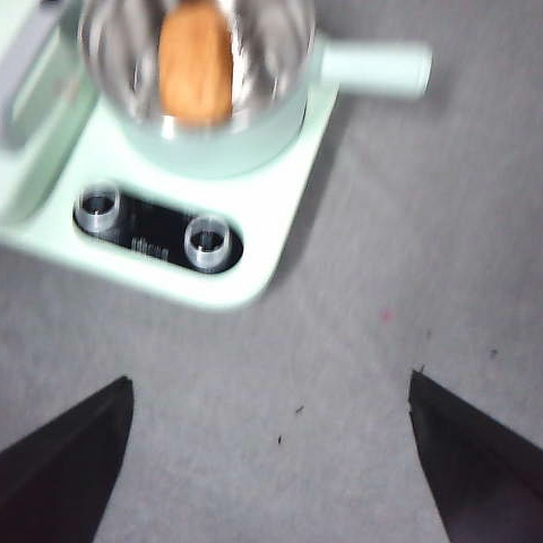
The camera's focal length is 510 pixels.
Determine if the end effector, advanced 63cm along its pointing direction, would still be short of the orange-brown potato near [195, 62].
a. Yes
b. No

b. No

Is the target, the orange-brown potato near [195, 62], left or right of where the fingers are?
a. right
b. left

b. left

